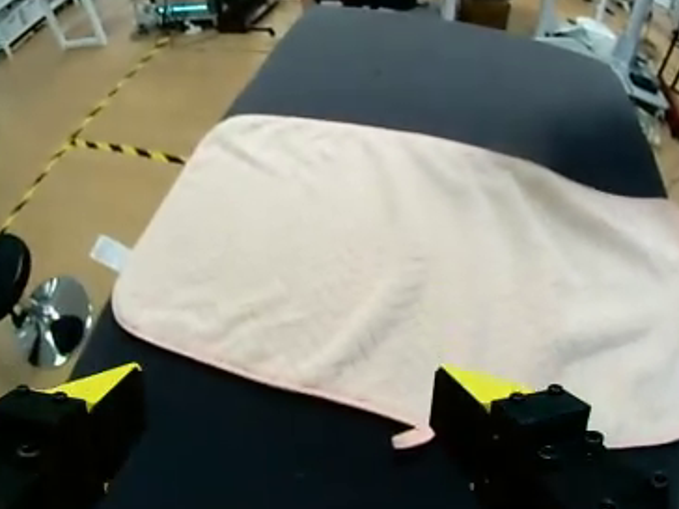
Q: Point to the towel. It may not be in the frame, in which case answer 'not visible'.
A: (415, 271)
